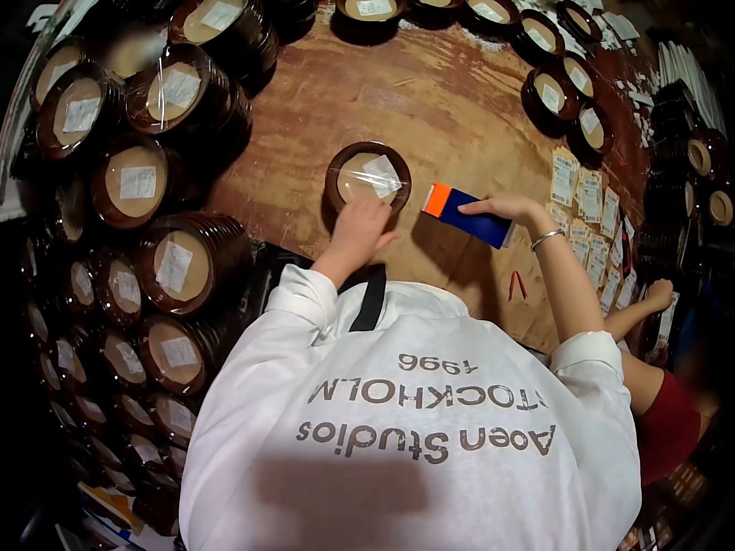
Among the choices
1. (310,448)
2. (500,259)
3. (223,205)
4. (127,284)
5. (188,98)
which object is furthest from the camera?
(500,259)

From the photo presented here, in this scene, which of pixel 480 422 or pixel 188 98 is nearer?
pixel 480 422

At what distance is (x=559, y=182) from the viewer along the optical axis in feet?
1.81

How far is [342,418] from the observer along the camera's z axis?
0.20 m

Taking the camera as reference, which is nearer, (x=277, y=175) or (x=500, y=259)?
(x=277, y=175)

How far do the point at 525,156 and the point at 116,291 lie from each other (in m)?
0.90

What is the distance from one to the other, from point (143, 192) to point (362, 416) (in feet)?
1.42

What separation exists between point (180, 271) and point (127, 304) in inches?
6.14

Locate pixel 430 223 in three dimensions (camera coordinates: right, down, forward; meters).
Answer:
(0.129, -0.108, 0.565)

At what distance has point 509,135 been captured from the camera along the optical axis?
52.6cm

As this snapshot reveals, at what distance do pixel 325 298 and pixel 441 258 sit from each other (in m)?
0.30

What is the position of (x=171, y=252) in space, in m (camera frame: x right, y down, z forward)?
(-0.297, -0.036, 0.353)

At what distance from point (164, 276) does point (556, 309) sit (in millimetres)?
569

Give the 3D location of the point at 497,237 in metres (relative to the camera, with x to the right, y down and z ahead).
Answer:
(0.209, -0.061, 0.417)

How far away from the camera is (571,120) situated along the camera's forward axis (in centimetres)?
47.0

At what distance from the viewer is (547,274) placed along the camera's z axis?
0.33 m

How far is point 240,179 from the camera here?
0.51 metres

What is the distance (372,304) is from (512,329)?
1.352ft

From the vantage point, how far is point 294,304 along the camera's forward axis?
1.166 ft

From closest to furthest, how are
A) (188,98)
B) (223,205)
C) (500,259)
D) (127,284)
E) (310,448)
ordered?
(310,448)
(188,98)
(127,284)
(223,205)
(500,259)

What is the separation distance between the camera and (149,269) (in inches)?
12.79

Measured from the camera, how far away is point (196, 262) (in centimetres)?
36.4
